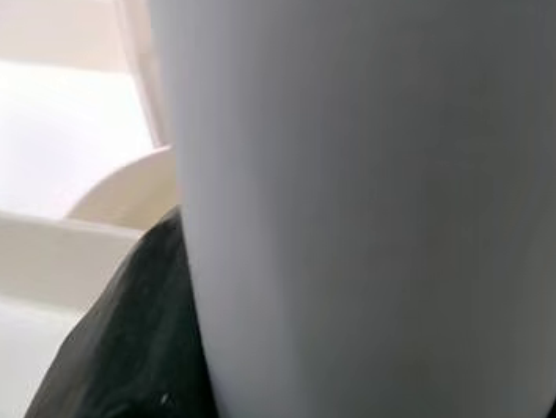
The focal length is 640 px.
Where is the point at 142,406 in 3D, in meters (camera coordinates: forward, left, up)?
(0.057, 0.012, -0.017)

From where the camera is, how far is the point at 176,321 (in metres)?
0.064

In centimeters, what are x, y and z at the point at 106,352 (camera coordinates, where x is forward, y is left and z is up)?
(6.1, 1.6, -1.3)

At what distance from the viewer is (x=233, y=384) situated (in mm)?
62

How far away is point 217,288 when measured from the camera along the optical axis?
58 mm

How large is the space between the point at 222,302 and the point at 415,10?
3.0 cm

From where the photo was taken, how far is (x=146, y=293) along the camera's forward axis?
6.6 centimetres

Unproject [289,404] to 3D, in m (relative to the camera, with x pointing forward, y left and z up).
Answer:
(0.058, -0.001, -0.017)

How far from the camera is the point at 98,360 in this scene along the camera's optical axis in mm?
61

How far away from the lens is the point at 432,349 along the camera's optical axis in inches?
2.08

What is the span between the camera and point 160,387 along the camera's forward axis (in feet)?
0.191

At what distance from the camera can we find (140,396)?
57 mm

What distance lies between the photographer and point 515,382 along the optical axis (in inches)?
2.20
